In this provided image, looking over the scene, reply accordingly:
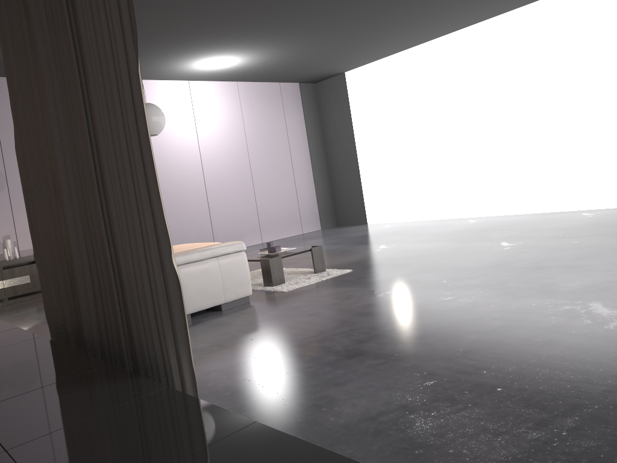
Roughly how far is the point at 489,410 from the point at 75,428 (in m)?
1.40

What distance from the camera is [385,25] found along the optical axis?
7.56 meters

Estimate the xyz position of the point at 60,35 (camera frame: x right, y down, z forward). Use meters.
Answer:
(-1.19, -0.81, 2.56)

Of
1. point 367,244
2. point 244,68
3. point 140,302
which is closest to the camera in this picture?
point 140,302

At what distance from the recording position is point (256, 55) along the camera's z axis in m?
8.12

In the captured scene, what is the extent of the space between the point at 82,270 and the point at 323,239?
20.4 ft

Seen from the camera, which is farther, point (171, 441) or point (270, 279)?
point (270, 279)

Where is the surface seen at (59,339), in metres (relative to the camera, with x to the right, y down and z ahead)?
(-1.51, 0.82, 3.25)

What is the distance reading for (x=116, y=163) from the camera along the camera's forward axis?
88.7 inches

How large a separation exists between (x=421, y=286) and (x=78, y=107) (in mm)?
2787

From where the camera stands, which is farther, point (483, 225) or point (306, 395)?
point (483, 225)

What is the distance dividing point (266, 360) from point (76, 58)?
5.88 feet

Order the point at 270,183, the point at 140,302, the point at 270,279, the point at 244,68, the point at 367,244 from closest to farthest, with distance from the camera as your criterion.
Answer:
the point at 140,302 < the point at 270,279 < the point at 367,244 < the point at 244,68 < the point at 270,183

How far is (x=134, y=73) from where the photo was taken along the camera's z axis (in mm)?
1987

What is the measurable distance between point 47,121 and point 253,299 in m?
2.39

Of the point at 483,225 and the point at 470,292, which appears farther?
the point at 483,225

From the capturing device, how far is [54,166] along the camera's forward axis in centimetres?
286

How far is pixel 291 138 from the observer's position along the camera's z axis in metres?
10.5

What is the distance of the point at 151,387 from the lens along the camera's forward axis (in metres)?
1.84

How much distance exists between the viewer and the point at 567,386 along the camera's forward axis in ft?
6.68

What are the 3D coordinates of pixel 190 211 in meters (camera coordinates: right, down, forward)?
(-1.97, 0.10, 8.94)

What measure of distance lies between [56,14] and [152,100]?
6.25 m

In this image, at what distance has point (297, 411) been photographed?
2182mm
